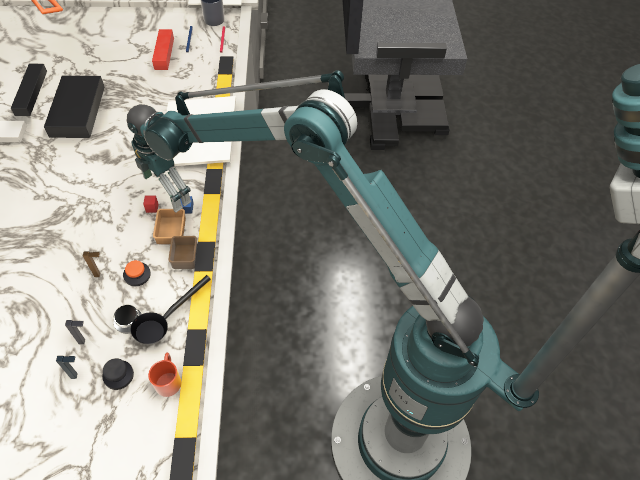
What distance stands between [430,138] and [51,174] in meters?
2.06

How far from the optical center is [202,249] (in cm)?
197.2

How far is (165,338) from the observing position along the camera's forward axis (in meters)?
1.80

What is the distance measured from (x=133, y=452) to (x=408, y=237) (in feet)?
3.20

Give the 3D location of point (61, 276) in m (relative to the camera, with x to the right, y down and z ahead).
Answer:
(-0.851, 0.120, 1.923)

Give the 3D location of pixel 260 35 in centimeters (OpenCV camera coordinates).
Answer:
(-37.9, -130.2, 372.0)

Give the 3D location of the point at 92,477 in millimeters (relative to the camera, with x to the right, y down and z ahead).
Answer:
(-610, 637, 1567)

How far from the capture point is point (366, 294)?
2775 mm

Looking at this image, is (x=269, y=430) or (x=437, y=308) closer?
(x=437, y=308)

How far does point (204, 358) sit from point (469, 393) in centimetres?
78.1

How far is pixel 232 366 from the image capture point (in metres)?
2.55

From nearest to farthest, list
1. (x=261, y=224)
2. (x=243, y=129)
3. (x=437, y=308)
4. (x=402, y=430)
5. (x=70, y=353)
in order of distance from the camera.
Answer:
(x=437, y=308) < (x=243, y=129) < (x=70, y=353) < (x=402, y=430) < (x=261, y=224)

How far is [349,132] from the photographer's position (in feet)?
3.90

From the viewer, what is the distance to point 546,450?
2377 mm

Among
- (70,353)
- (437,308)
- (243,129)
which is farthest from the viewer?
(70,353)

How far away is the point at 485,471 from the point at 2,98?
247.4 cm

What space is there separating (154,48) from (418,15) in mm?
1389

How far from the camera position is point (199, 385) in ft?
5.59

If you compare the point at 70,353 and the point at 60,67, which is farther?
the point at 60,67

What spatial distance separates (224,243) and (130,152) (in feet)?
1.92

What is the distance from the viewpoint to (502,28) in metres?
4.01

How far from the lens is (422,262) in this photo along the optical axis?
1309 millimetres

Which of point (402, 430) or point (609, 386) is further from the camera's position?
point (609, 386)
